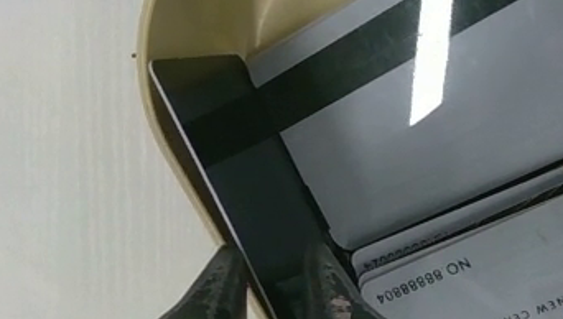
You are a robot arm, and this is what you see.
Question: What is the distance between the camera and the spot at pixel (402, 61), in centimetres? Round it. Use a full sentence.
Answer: The spot at pixel (402, 61) is at a depth of 16 cm.

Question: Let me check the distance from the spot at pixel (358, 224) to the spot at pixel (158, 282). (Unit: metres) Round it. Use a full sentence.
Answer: The vector from the spot at pixel (358, 224) to the spot at pixel (158, 282) has a length of 0.08 m.

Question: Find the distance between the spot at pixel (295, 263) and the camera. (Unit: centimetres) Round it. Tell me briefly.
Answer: The spot at pixel (295, 263) sits 16 cm from the camera.

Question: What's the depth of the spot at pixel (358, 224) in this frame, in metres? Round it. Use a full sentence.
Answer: The spot at pixel (358, 224) is at a depth of 0.17 m.

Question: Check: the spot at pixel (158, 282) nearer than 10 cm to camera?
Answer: Nope

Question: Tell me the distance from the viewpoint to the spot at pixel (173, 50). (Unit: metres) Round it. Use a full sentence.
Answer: The camera is separated from the spot at pixel (173, 50) by 0.17 m.

